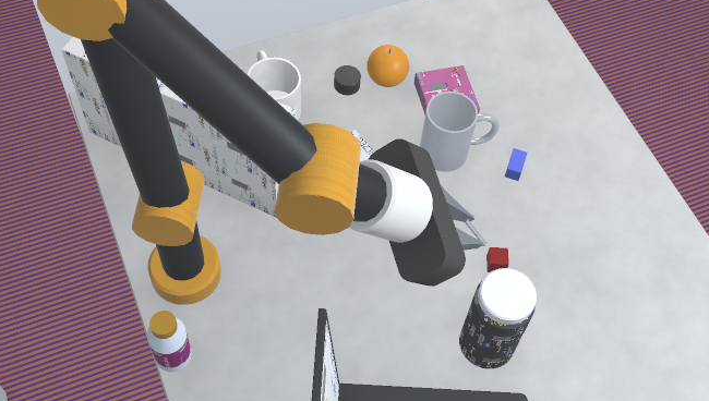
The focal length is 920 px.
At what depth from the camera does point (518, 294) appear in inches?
41.17

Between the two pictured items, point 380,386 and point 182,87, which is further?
point 380,386

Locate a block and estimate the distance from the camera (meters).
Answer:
(496, 258), 1.212 meters

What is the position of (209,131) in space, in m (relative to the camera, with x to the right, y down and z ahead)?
(-0.180, -0.086, 1.153)

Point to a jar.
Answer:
(497, 318)

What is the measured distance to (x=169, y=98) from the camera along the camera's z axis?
1135mm

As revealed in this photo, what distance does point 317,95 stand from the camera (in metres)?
1.370

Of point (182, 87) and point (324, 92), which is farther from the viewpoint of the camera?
point (324, 92)

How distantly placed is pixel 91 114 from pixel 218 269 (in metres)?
0.291

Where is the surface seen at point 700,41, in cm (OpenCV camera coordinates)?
(103.7, -47.5, 271.9)

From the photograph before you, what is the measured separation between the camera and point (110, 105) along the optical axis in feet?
2.829

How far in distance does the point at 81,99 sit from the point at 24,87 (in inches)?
54.44

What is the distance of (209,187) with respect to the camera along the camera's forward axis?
50.33 inches

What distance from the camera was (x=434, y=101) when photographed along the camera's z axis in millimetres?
1266

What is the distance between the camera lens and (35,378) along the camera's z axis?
2.097m

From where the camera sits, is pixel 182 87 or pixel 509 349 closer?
pixel 182 87

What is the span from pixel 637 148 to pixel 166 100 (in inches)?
26.87

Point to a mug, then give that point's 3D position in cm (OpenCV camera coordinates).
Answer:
(453, 118), at (14.1, -11.8, 131.0)

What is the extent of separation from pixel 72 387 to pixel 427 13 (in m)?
1.210

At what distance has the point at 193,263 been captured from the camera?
1.140m
